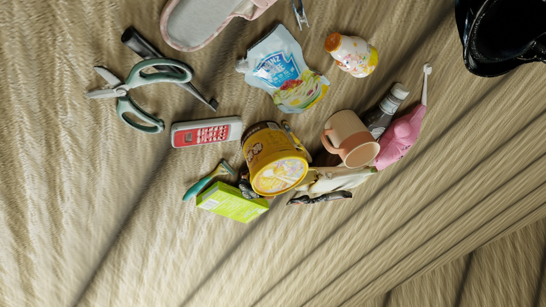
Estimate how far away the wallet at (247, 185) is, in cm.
93.3
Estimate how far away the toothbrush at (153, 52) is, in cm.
61.8
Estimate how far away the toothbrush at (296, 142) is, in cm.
88.1
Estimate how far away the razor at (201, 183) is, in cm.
85.1
